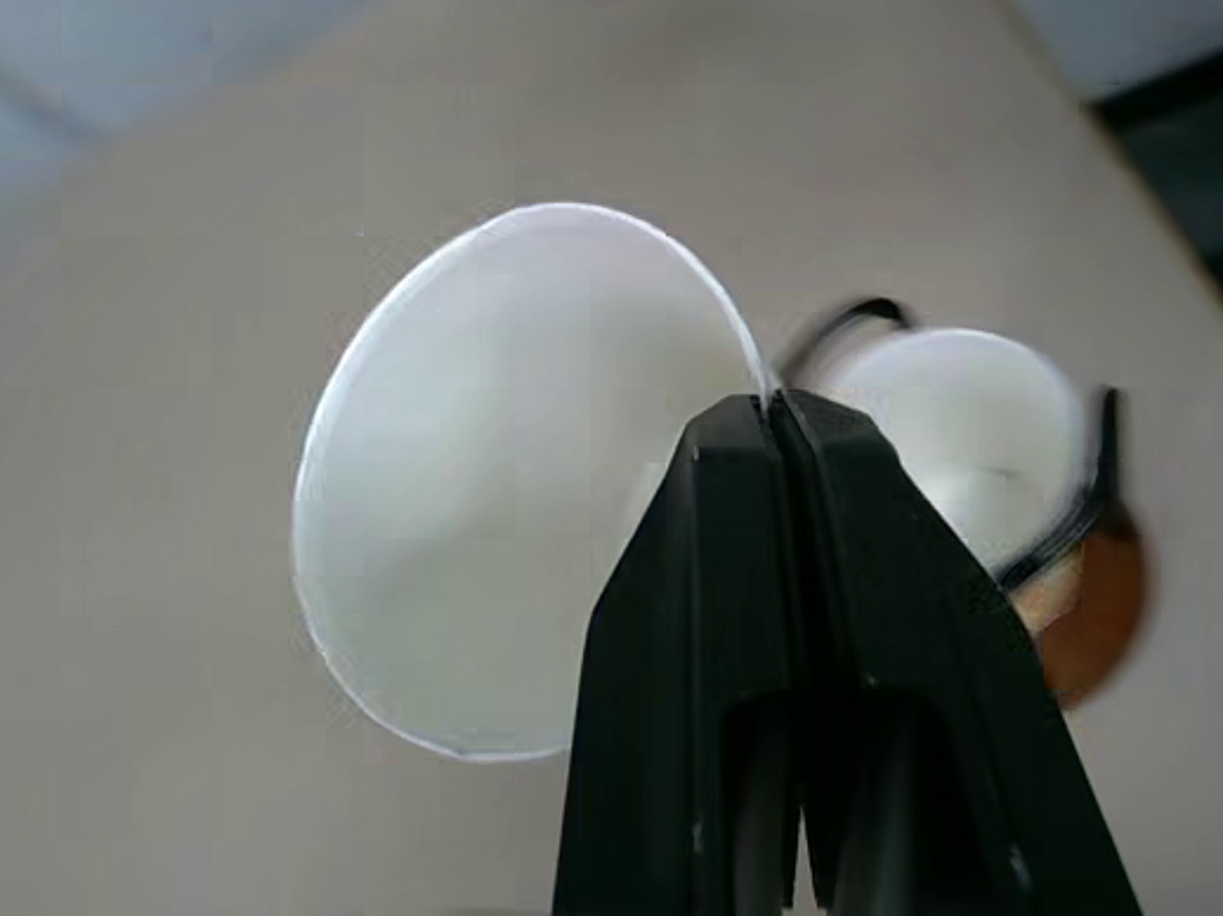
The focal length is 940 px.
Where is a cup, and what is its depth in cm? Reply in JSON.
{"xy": [501, 419], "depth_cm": 14.3}
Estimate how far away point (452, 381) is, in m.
0.136
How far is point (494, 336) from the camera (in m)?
0.133
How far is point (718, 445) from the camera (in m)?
0.079
